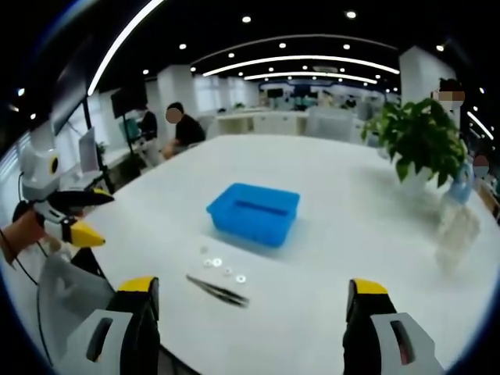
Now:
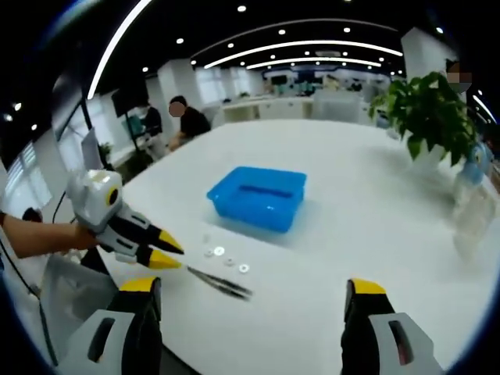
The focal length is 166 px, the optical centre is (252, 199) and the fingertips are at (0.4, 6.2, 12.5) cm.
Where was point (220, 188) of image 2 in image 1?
[218, 203]
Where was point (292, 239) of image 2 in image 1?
[285, 253]
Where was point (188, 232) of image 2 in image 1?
[187, 243]
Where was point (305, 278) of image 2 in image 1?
[297, 288]
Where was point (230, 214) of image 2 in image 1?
[227, 228]
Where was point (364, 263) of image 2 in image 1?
[352, 274]
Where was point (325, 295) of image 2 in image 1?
[318, 304]
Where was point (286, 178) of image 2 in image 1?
[281, 197]
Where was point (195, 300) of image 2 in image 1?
[194, 306]
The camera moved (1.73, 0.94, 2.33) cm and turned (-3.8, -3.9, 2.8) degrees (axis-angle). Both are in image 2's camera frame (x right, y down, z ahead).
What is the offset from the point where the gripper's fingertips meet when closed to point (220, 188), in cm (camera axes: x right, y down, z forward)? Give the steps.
Match in image 1: (218, 203)
Lens distortion: small
Corrected for the turn = (218, 203) rotated by (3.8, 3.9, -2.8) degrees = (230, 193)
Shift in x = 230 - 220 = 10 px
Pixels from centre = 230 - 252 = -22 px
Depth = (focal length × move right - pixels from centre × move ahead) / shift = (166 × 1.73 - (-22) × 2.33) / 10 = (287.18 - (-51.26)) / 10 = 338.44 / 10 = 33.8 cm
Right of the camera ≈ -6.6 cm
Down from the camera ≈ -2.1 cm
From the fingertips = (right, down, depth) - fingertips = (-6.6, -2.1, 33.8) - (0.4, 6.2, 12.5) = (-7.0, -8.3, 21.3) cm
Between the fingers? no
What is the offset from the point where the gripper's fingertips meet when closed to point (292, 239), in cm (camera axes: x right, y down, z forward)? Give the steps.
Match in image 1: (285, 253)
Lens distortion: small
Corrected for the turn = (285, 253) rotated by (3.8, 3.9, -2.8) degrees = (299, 240)
Shift in x = 299 - 292 = 7 px, too small to triangulate
Depth ≈ 26.5 cm
Right of the camera ≈ 6.6 cm
Down from the camera ≈ 6.7 cm
From the fingertips = (right, down, depth) - fingertips = (6.6, 6.7, 26.5) - (0.4, 6.2, 12.5) = (6.2, 0.5, 14.0) cm
Between the fingers? no
